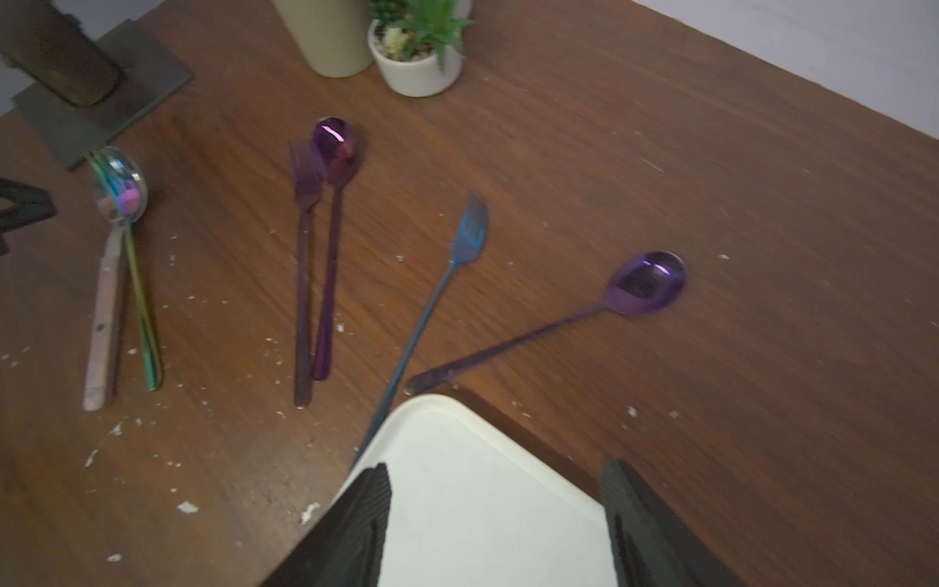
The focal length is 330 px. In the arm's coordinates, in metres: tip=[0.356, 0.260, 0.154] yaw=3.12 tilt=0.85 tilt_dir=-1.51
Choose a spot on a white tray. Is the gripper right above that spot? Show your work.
White tray: at (490, 522)
Spot straight below the gripper: (497, 458)
Offset right in the picture ≈ -0.005 m
Offset up in the picture ≈ -0.034 m
Picture right, in the arm's axes = (cos(yaw), sin(yaw)) = (cos(3.12), sin(3.12)) = (-1.000, 0.022)
Picture up, in the arm's axes = (-sin(yaw), cos(yaw)) = (-0.022, -1.000)
Move = offset right * picture right + offset up * picture up = -0.005 * (-1.000, 0.022) + (-0.034) * (-0.022, -1.000) = (0.006, 0.034) m
Target = tip + move = (0.356, 0.260) + (0.006, 0.034) = (0.362, 0.294) m
Length of the move = sqrt(0.006^2 + 0.034^2) = 0.035 m
Lined up (within 0.02 m)? 0.035 >= 0.02, so no
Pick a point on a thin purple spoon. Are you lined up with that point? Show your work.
Thin purple spoon: at (334, 137)
Spot straight below the gripper: (497, 458)
Offset right in the picture ≈ -0.135 m
Offset up in the picture ≈ 0.235 m
Picture right, in the arm's axes = (cos(yaw), sin(yaw)) = (cos(3.12), sin(3.12)) = (-1.000, 0.022)
Picture up, in the arm's axes = (-sin(yaw), cos(yaw)) = (-0.022, -1.000)
Move = offset right * picture right + offset up * picture up = -0.135 * (-1.000, 0.022) + 0.235 * (-0.022, -1.000) = (0.130, -0.238) m
Target = tip + move = (0.356, 0.260) + (0.130, -0.238) = (0.486, 0.022) m
Length of the move = sqrt(0.130^2 + (-0.238)^2) = 0.271 m
Lined up (within 0.02 m)? 0.271 >= 0.02, so no
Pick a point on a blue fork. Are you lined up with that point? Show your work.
Blue fork: at (471, 233)
Spot straight below the gripper: (497, 458)
Offset right in the picture ≈ -0.018 m
Offset up in the picture ≈ 0.153 m
Picture right, in the arm's axes = (cos(yaw), sin(yaw)) = (cos(3.12), sin(3.12)) = (-1.000, 0.022)
Picture up, in the arm's axes = (-sin(yaw), cos(yaw)) = (-0.022, -1.000)
Move = offset right * picture right + offset up * picture up = -0.018 * (-1.000, 0.022) + 0.153 * (-0.022, -1.000) = (0.015, -0.153) m
Target = tip + move = (0.356, 0.260) + (0.015, -0.153) = (0.371, 0.107) m
Length of the move = sqrt(0.015^2 + (-0.153)^2) = 0.154 m
Lined up (within 0.02 m)? 0.154 >= 0.02, so no
